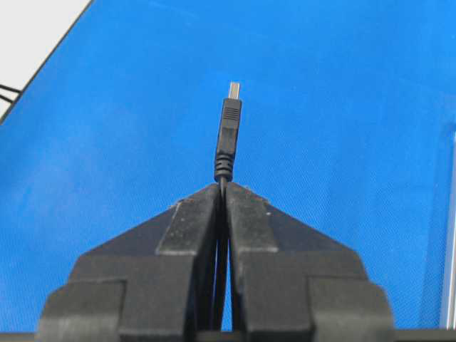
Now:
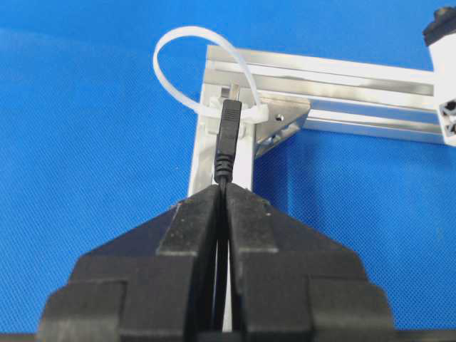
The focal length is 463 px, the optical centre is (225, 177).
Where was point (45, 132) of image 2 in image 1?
[323, 136]
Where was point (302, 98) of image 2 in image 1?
out of view
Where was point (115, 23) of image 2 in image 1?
[378, 53]
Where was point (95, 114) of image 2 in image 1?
[365, 128]
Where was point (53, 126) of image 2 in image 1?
[330, 133]
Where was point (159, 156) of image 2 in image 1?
[421, 173]
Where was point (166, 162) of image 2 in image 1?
[427, 179]
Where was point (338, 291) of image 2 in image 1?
on the gripper
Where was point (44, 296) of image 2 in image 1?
hidden
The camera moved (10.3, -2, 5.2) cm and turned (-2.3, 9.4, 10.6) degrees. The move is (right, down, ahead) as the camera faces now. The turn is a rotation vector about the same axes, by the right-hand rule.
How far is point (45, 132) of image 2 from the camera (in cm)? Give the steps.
Same point in image 1: (323, 136)
Lens distortion: small
Without the rotation = (323, 136) rotated by (2.3, -9.4, -10.6) degrees = (236, 108)
Parallax in x = 236 - 45 = 191 px
Pixels from centre = 236 - 225 = 11 px
Depth = (focal length · move right - pixels from centre · move ahead) / parallax = (463 · 10.3 - 11 · 5.2) / 191 = (4768.9 - 57.2) / 191 = 4711.7 / 191 = 24.7 cm
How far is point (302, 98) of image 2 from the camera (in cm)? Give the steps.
Same point in image 1: out of view, so can't triangulate
Depth ≈ 23.6 cm
